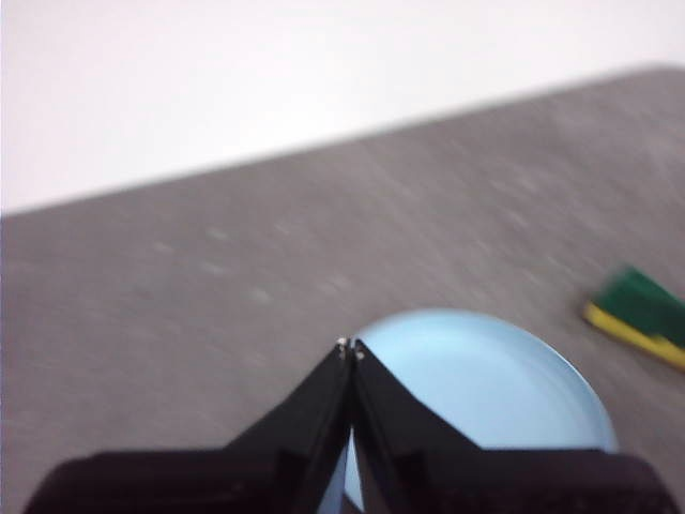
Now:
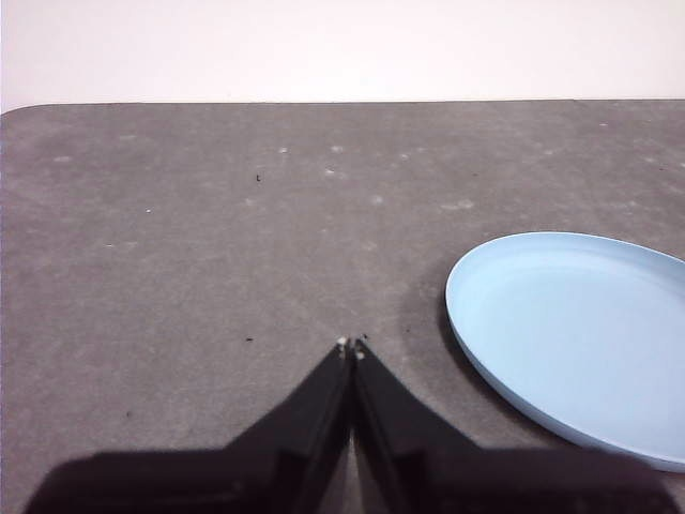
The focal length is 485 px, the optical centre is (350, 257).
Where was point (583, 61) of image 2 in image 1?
[435, 88]
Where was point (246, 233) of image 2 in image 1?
[140, 371]
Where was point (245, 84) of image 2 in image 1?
[119, 177]
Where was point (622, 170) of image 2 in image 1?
[476, 205]
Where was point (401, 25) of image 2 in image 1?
[259, 92]
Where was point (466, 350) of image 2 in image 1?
hidden
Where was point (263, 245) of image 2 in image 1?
[158, 382]
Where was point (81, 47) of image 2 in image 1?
out of view
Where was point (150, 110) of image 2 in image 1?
[27, 227]
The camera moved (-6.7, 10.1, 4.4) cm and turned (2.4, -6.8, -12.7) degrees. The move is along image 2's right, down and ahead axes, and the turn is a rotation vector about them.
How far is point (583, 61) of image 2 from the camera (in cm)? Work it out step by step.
Same point in image 1: (435, 88)
Lens distortion: small
Without the rotation = (435, 88) rotated by (-2.4, 6.8, 12.7) degrees = (528, 135)
Shift in y = 135 - 61 = 74 px
Pixels from centre = 135 - 257 = -122 px
Depth = (focal length * move down - pixels from centre * move ahead) / shift = (485 * 10.1 - (-122) * 4.4) / 74 = (4898.5 - (-536.8)) / 74 = 5435.3 / 74 = 73.5 cm
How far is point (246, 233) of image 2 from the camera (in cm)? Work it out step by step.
Same point in image 1: (140, 371)
Lens distortion: small
Without the rotation = (140, 371) rotated by (-2.4, 6.8, 12.7) degrees = (182, 346)
Shift in y = 346 - 233 = 113 px
Pixels from centre = 346 - 257 = 89 px
Depth = (focal length * move down - pixels from centre * move ahead) / shift = (485 * 10.1 - 89 * 4.4) / 113 = (4898.5 - 391.6) / 113 = 4506.9 / 113 = 39.9 cm
